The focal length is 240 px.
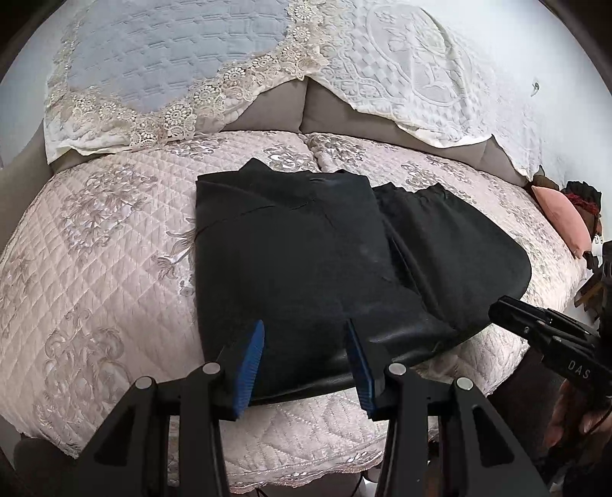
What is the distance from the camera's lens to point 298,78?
0.421 meters

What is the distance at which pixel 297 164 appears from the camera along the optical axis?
1.336 ft

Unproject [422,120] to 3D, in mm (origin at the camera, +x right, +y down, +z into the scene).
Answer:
(334, -396, 515)

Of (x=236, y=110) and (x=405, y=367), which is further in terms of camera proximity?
(x=236, y=110)

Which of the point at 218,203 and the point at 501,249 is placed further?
the point at 501,249

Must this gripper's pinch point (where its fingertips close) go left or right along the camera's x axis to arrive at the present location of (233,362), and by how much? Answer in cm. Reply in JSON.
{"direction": "left", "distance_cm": 2.6}

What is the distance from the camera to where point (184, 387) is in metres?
0.062

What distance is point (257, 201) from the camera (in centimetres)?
21.9

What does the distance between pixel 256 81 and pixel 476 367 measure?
0.613 meters

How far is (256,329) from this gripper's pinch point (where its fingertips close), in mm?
32

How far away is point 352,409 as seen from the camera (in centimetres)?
15.4

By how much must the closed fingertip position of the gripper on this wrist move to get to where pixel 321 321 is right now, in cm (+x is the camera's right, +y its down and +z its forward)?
(1.2, 0.4, 1.7)

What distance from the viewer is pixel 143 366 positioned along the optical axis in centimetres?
14.0

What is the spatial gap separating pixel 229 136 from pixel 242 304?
1.440ft

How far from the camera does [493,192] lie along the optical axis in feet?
1.810

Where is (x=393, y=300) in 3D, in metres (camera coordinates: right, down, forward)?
(0.064, 0.028, 0.159)

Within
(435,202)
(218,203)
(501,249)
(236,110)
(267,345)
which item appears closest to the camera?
(267,345)

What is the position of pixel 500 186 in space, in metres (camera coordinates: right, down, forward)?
(0.756, -0.287, 0.637)

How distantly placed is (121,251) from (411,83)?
72.9cm

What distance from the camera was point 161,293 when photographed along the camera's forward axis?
186mm

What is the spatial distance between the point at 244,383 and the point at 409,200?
1.090 ft

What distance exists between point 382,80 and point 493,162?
24.61 inches

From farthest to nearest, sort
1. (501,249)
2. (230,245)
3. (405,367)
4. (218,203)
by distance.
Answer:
(501,249)
(218,203)
(230,245)
(405,367)

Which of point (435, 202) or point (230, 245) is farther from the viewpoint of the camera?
point (435, 202)

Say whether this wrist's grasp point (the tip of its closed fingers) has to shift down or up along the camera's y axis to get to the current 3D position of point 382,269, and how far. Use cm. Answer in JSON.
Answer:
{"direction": "up", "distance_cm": 2.8}

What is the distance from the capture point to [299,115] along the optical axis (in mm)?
522

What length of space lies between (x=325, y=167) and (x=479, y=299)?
35.8 centimetres
